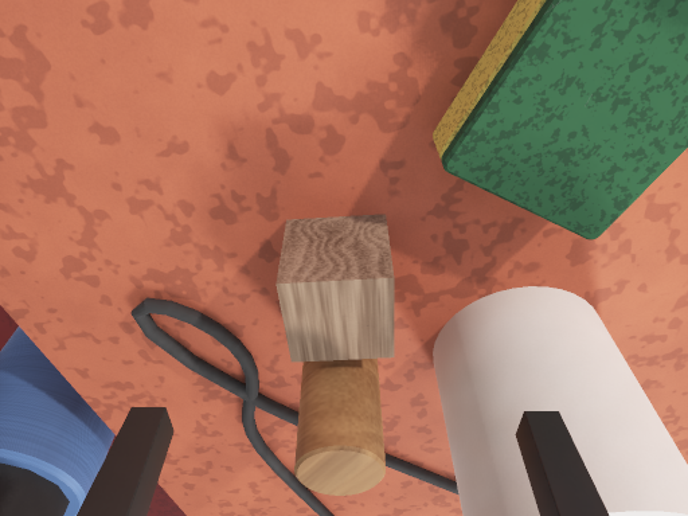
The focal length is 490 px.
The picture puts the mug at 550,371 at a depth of 7.0 inches.
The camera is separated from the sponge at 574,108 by 5.5 inches.
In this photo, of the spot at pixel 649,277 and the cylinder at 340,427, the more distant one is the spot at pixel 649,277.
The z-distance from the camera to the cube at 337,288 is 6.4 inches.
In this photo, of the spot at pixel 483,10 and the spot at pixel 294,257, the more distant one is the spot at pixel 294,257.
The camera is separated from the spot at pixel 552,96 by 5.4 inches.
